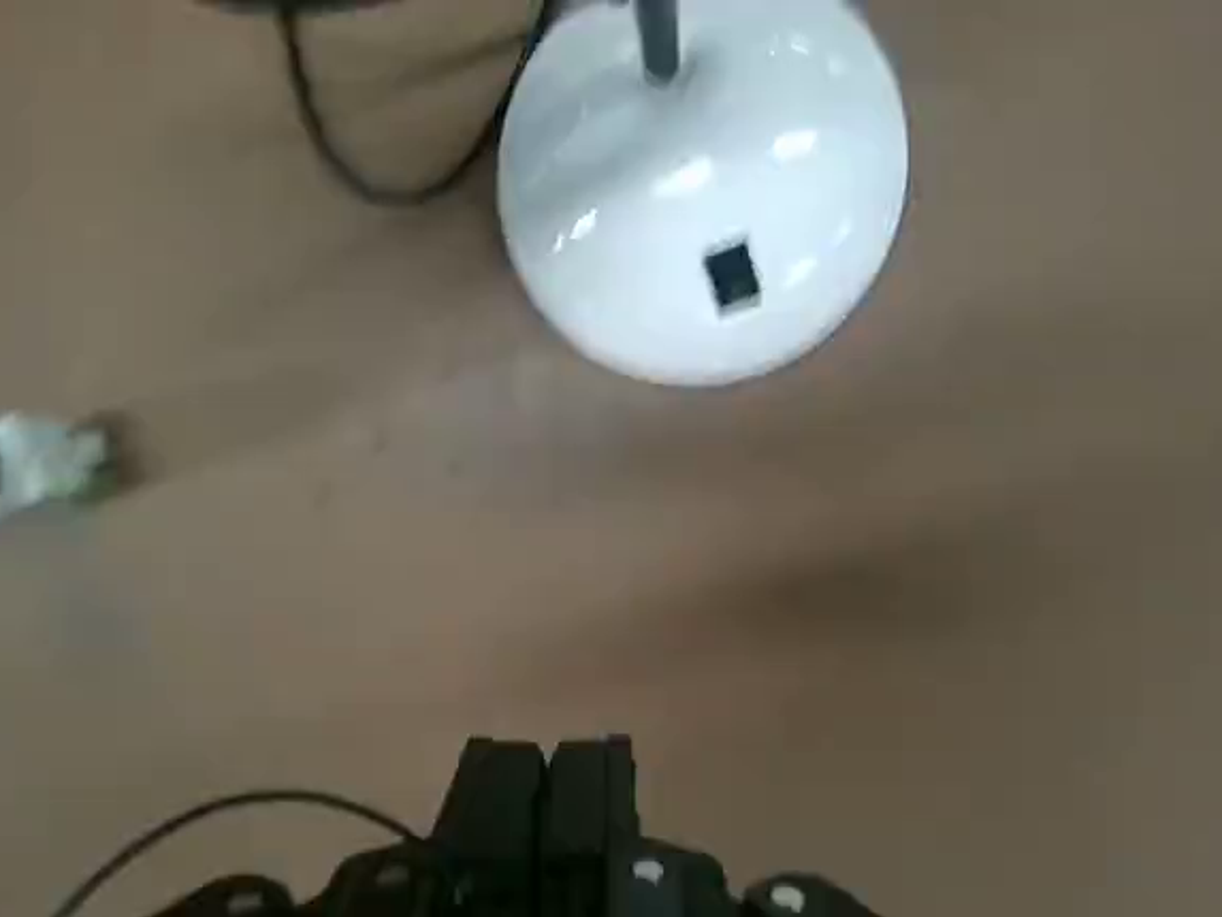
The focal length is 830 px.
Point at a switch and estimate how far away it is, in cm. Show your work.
Pixel: (734, 271)
Edges: (724, 248), (741, 305)
Span in the image = sqrt((741 - 724)^2 + (305 - 248)^2) = 59 px
True span: about 1.9 cm
Depth = focal length * true span / span in the image = 830 * 1.9 / 59 = 26.7 cm
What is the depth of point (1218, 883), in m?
0.313
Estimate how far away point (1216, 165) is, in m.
0.264
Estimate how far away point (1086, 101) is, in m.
0.265
